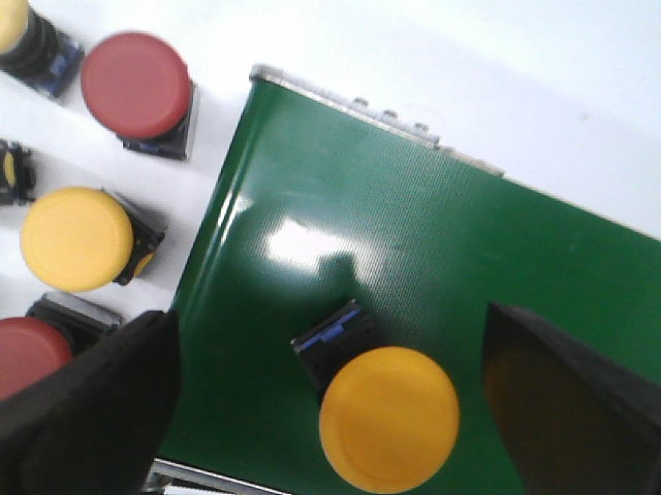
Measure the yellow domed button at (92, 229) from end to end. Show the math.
Physical size ≈ 3.9 cm
Edge pixels: (55, 288), (114, 197)
Size in pixels = √((114 - 55)² + (288 - 197)²) = 108 px
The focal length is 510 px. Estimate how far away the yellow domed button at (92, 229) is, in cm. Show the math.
Distance = focal length · physical size / size in pixels = 510 · 3.9 / 108 = 18.4 cm
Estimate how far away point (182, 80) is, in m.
0.190
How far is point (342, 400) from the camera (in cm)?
14.9
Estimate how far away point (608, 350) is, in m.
0.227
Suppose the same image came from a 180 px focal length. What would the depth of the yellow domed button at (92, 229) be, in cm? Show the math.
Distance = focal length · physical size / size in pixels = 180 · 3.9 / 108 = 6.5 cm
